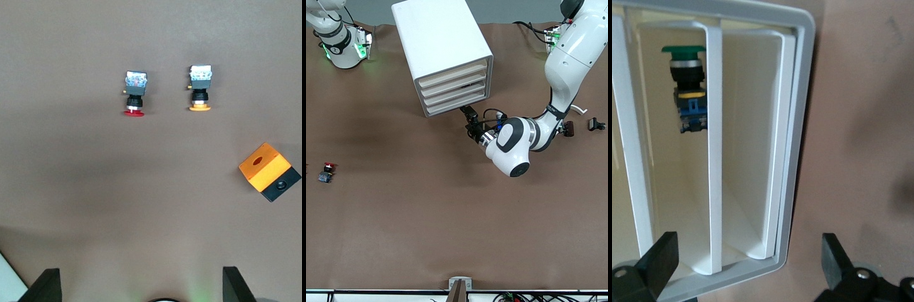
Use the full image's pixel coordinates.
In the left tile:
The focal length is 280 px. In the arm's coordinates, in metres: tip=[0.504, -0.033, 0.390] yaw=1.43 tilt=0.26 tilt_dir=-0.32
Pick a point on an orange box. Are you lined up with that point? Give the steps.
Orange box: pixel (268, 172)
Where the gripper would land: (161, 128)
Offset right in the picture ≈ 0.191 m
Offset up in the picture ≈ -0.062 m
Picture right, in the arm's axes = (cos(yaw), sin(yaw)) = (cos(1.43), sin(1.43)) = (0.140, 0.990)
Picture up, in the arm's axes = (-sin(yaw), cos(yaw)) = (-0.990, 0.140)
Move = offset right · picture right + offset up · picture up = 0.191 · (0.140, 0.990) + (-0.062) · (-0.990, 0.140) = (0.088, 0.180) m
New position = tip + move = (0.504, -0.033) + (0.088, 0.180) = (0.592, 0.147) m
Distance to move = √(0.088² + 0.180²) = 0.200 m
Lined up (within 0.02 m)? 0.200 ≥ 0.02, so no
